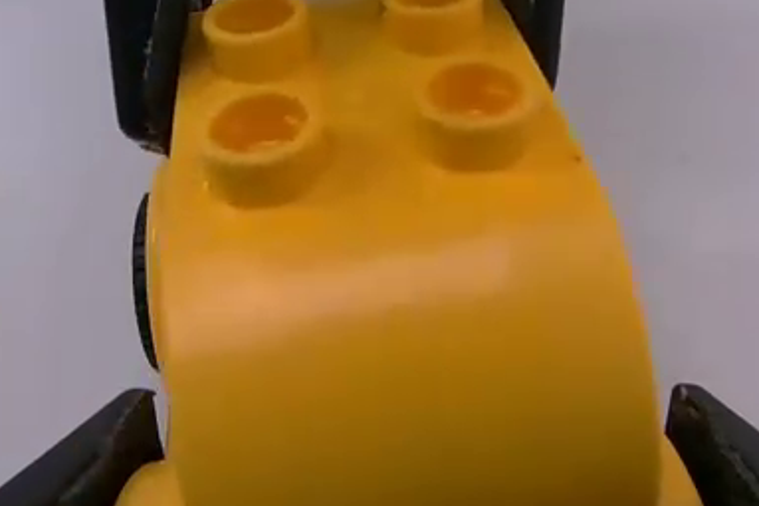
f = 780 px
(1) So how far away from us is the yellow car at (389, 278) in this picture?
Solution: The depth is 0.056 metres.
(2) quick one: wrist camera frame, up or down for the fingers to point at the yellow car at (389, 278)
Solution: Move the hand up.
